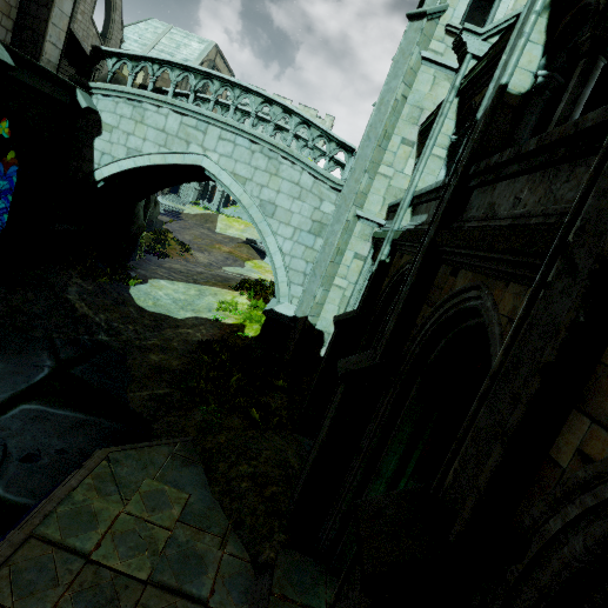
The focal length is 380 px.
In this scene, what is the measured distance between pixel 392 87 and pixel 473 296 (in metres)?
8.91

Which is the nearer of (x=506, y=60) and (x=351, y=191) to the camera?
(x=506, y=60)

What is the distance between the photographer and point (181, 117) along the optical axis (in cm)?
1148

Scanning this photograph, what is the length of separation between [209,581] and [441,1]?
14032 mm

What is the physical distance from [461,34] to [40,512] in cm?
1083

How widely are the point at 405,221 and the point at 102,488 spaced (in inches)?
293

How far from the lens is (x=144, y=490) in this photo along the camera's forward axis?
6062mm

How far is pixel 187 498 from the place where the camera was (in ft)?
20.6

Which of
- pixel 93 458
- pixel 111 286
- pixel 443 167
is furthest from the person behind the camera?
pixel 111 286

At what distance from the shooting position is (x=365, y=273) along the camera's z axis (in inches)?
450

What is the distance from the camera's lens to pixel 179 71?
37.5 feet

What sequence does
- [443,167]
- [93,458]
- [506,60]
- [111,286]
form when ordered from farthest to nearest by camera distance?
[111,286], [443,167], [93,458], [506,60]

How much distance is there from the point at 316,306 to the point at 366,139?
523cm

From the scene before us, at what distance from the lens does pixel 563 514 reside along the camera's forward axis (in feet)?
6.77

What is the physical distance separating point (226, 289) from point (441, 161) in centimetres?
1242

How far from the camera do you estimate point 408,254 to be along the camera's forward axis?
717cm

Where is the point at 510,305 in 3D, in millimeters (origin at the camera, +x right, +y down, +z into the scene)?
(1727, -2, 3181)

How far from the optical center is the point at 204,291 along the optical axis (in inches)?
674

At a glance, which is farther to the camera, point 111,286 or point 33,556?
point 111,286

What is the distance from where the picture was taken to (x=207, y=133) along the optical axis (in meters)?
11.5

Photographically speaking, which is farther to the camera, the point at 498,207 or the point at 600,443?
the point at 498,207

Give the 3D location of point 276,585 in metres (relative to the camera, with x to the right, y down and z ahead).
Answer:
(-0.37, 3.78, 5.25)

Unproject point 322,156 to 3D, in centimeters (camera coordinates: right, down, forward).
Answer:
(73, -584, 1462)
